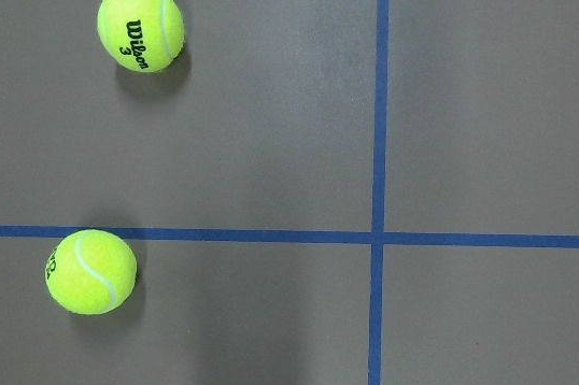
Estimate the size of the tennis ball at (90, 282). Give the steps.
Physical size ≈ 6.6 cm
Edge pixels: (90, 229), (90, 314)
Apparent size = 314 - 229 = 85 px
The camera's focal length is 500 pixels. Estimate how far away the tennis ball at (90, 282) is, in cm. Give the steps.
Depth = focal length * physical size / apparent size = 500 * 6.6 / 85 = 38.8 cm
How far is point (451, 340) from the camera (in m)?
0.403
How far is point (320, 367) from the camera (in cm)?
41.1
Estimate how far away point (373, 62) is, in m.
0.427
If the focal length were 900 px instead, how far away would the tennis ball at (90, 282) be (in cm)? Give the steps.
Depth = focal length * physical size / apparent size = 900 * 6.6 / 85 = 69.9 cm
